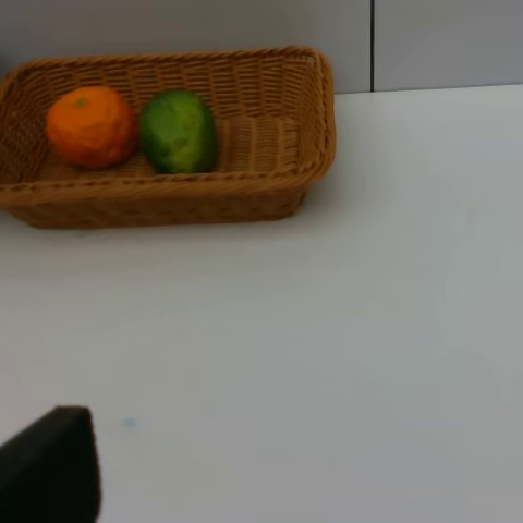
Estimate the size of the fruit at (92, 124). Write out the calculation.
Real span ≈ 6.8 cm
Edges: (92, 86), (92, 168)
Span in the image = 168 − 86 = 82 px
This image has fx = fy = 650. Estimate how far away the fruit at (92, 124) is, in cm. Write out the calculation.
Distance from the camera = focal length × real span / span in the image = 650 × 6.8 / 82 = 53.9 cm
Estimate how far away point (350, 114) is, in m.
0.632
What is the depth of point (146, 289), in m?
0.491
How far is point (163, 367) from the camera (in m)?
0.440
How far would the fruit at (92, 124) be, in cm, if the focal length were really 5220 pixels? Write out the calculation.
Distance from the camera = focal length × real span / span in the image = 5220 × 6.8 / 82 = 432.9 cm
